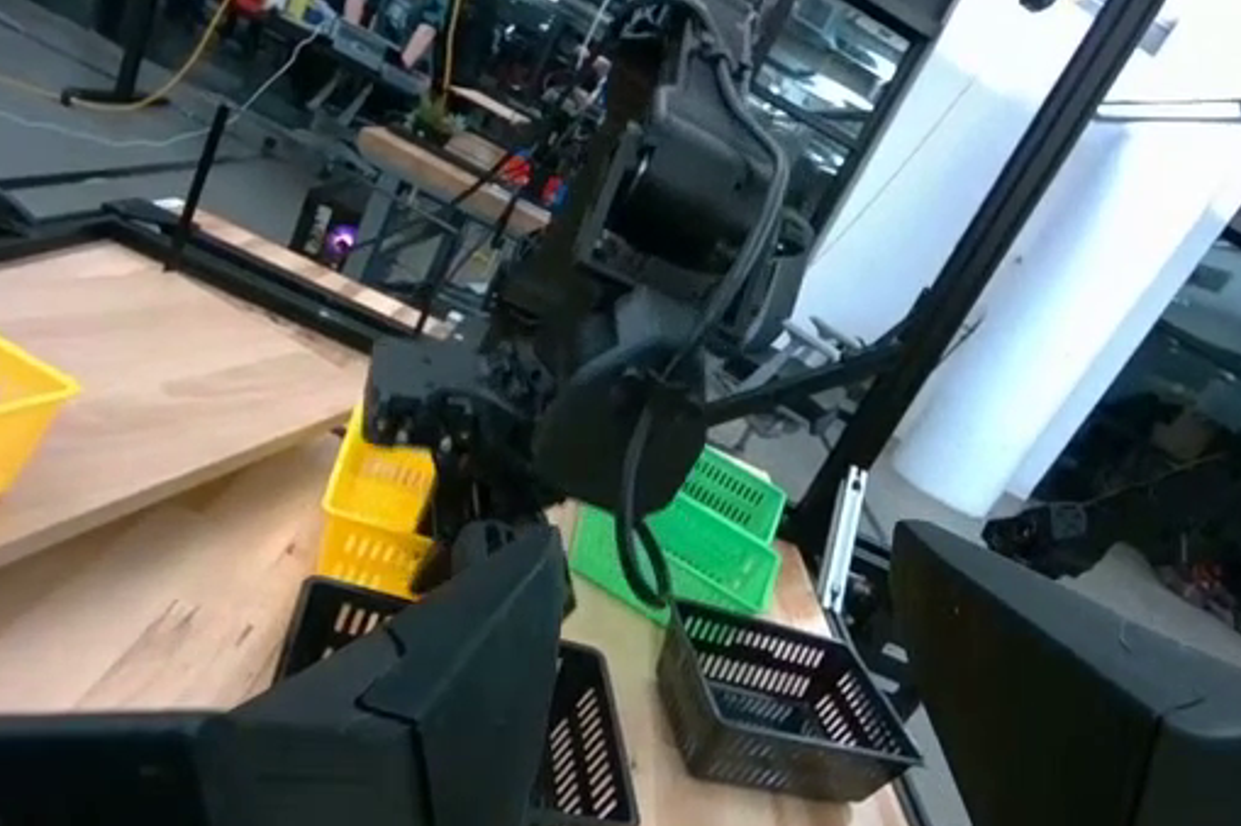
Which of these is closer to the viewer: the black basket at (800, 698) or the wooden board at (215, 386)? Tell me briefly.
That would be the wooden board.
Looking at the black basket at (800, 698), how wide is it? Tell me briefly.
Somewhere near 0.165 m.
